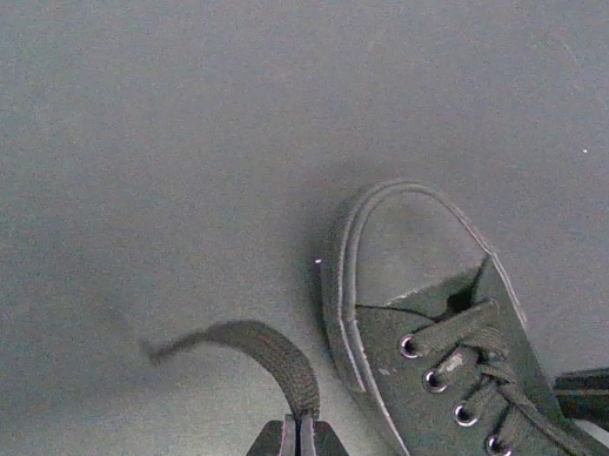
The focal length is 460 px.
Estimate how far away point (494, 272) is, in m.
0.192
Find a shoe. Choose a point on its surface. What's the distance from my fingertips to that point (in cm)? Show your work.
Where the fingertips would meet: at (296, 445), depth: about 9.6 cm
Shoe: at (435, 355), depth: about 17.9 cm
Ahead = object depth - fingertip depth = 17.9 - 9.6 = 8.3 cm
Right of the fingertips: about 5.4 cm
Down from the fingertips: about -0.6 cm
Total distance = sqrt(ahead^2 + right^2 + down^2) = sqrt(8.3^2 + 5.4^2 + (-0.6)^2) = 9.9 cm
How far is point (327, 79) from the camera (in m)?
0.243
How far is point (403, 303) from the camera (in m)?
0.182
